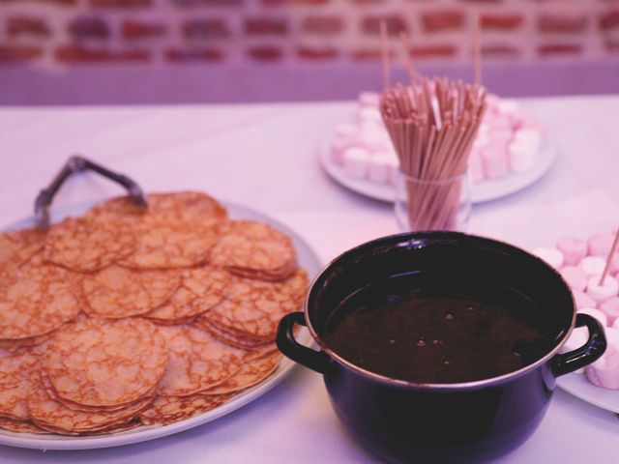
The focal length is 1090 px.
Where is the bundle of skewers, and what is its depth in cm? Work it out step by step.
Pixel: (433, 138)
Edge pixels: (402, 32), (437, 229)
Apparent span = √((437 − 402)² + (229 − 32)²) = 200 px
Actual span ≈ 18.5 cm
Depth = focal length × actual span ÷ apparent span = 1090 × 18.5 ÷ 200 = 100.8 cm
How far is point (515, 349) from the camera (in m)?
0.841
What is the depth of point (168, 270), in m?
1.042
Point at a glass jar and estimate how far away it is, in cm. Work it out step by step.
Pixel: (432, 203)
Edge pixels: (395, 203), (470, 203)
Apparent span = 470 − 395 = 75 px
Actual span ≈ 7.3 cm
Depth = focal length × actual span ÷ apparent span = 1090 × 7.3 ÷ 75 = 106.1 cm
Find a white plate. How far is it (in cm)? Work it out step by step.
Pixel: (479, 188)
Edge pixels: (334, 178), (548, 168)
Apparent span = √((548 − 334)² + (178 − 168)²) = 214 px
Actual span ≈ 23.4 cm
Depth = focal length × actual span ÷ apparent span = 1090 × 23.4 ÷ 214 = 119.2 cm
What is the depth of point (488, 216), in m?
1.153
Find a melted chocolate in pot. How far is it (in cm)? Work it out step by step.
Pixel: (436, 329)
Edge pixels: (326, 329), (546, 329)
Apparent span = 546 − 326 = 220 px
Actual span ≈ 17.5 cm
Depth = focal length × actual span ÷ apparent span = 1090 × 17.5 ÷ 220 = 86.7 cm
